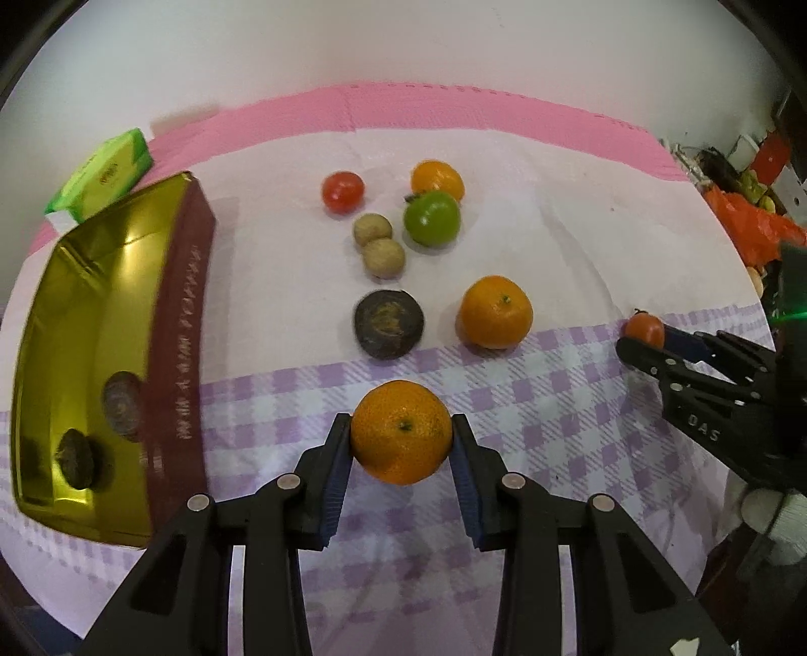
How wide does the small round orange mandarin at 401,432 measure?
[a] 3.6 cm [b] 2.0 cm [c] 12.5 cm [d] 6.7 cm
a
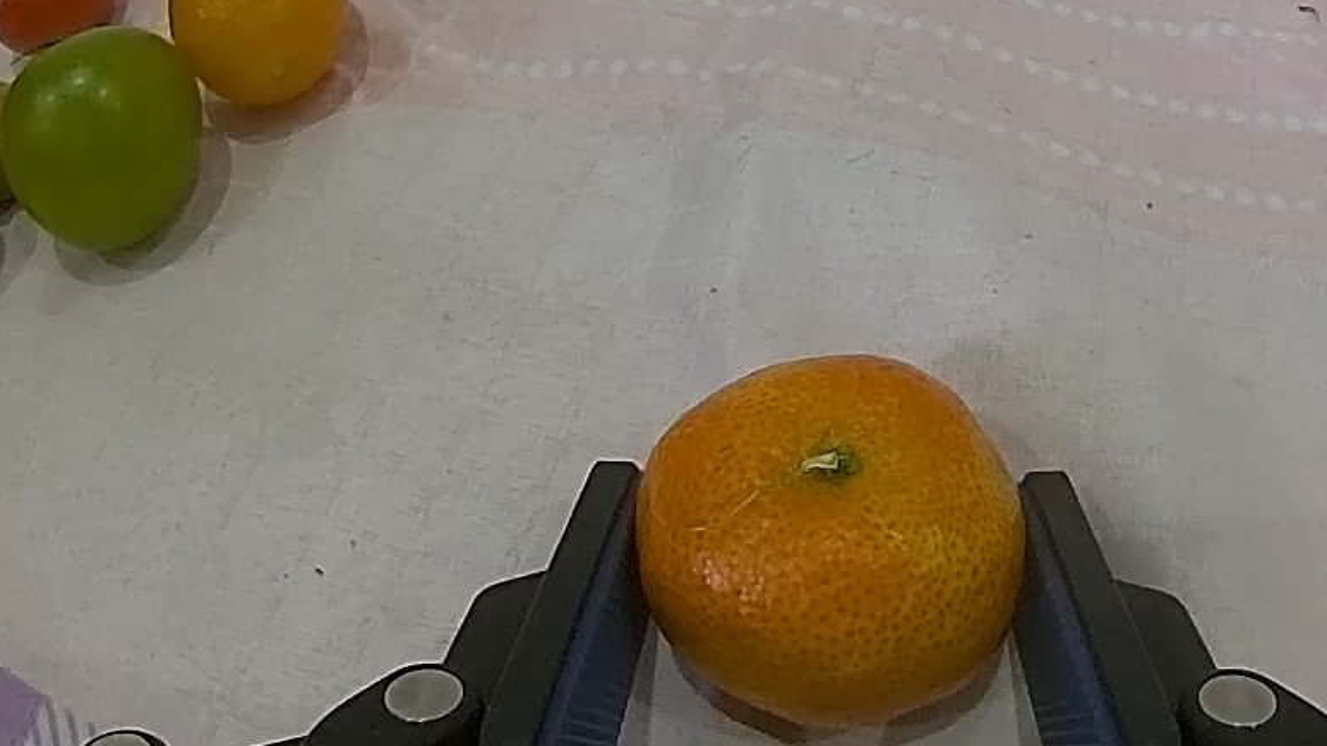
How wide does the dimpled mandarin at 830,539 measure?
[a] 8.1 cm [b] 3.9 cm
b
